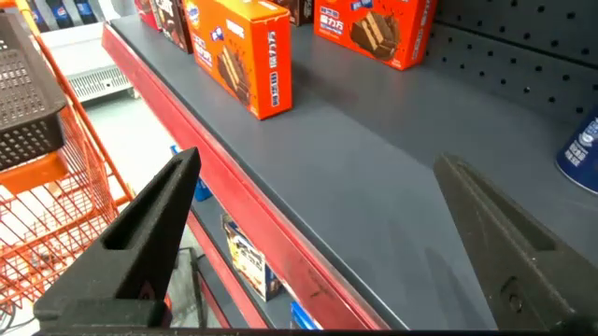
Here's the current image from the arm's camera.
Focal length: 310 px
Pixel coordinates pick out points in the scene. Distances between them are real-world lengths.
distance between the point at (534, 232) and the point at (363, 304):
13.9 centimetres
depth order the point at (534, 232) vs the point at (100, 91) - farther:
the point at (100, 91)
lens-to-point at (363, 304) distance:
20.0 centimetres
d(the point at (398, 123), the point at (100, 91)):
188.9 centimetres
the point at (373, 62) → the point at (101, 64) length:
175.5 centimetres
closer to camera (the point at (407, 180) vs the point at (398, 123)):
the point at (407, 180)
